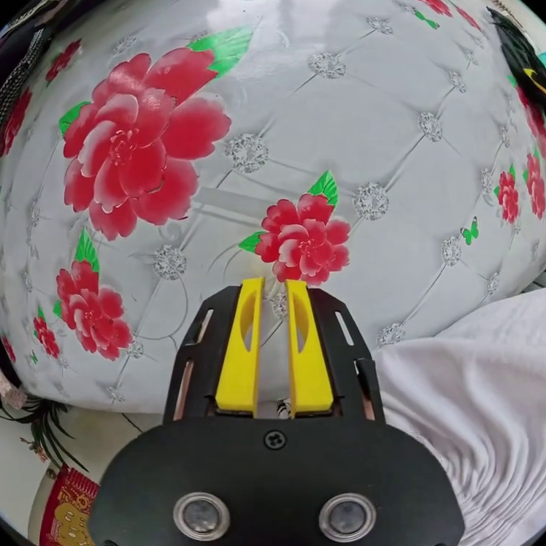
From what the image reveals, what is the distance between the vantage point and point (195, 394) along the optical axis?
0.200ft

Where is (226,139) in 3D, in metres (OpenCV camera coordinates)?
(-0.044, -0.124, 0.167)

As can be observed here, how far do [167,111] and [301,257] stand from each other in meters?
0.204

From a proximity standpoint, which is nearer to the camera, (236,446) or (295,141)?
(236,446)

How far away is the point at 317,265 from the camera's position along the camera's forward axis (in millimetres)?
204

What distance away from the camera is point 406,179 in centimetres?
18.4

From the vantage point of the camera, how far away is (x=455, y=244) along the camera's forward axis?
20.6 cm

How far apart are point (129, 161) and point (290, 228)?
0.182 metres

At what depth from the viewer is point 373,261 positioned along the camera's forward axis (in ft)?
0.676

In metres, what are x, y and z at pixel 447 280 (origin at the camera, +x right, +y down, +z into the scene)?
(0.235, 0.008, 0.218)

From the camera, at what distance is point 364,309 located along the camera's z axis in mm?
220

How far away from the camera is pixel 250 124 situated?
0.539 feet

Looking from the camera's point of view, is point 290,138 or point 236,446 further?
point 290,138

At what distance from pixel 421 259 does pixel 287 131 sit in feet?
0.674

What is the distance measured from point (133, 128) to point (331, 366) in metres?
0.264

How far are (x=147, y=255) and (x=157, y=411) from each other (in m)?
0.257

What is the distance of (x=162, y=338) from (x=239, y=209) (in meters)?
0.173

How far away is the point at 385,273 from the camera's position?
21.0cm

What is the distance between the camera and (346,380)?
0.066m

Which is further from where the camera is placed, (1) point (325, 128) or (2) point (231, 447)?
(1) point (325, 128)

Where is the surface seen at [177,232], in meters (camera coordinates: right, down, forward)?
(-0.093, -0.040, 0.189)
